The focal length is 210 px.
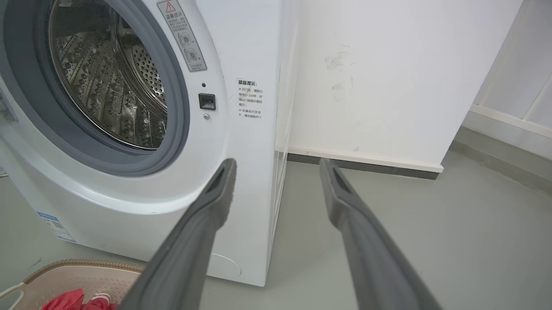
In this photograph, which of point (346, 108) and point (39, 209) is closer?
point (39, 209)

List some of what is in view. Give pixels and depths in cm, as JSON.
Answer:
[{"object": "dark skirting strip", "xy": [367, 165], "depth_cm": 96.6}, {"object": "basket", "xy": [81, 275], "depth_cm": 42.6}, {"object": "clothes", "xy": [71, 300], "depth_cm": 37.0}, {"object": "washing machine", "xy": [245, 129], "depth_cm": 28.7}]

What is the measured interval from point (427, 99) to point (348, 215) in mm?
906

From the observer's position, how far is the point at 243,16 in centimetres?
21.7

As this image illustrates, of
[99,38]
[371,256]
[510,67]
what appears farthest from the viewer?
[510,67]

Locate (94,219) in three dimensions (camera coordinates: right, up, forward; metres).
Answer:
(-0.418, -0.155, 0.475)

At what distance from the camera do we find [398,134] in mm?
865

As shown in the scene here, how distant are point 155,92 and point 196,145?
0.547 meters

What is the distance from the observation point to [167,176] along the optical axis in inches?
15.35

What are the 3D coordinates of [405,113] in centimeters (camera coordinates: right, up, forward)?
(50.7, 15.0, 81.8)

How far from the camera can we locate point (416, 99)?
30.83 inches

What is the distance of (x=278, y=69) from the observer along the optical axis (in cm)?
24.2

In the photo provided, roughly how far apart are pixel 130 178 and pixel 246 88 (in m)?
0.317

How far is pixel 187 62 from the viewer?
0.270 meters

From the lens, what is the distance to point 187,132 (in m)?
0.331

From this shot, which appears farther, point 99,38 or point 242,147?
point 99,38

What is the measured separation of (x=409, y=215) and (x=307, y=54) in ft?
2.309

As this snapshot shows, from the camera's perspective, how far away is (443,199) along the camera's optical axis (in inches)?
33.30
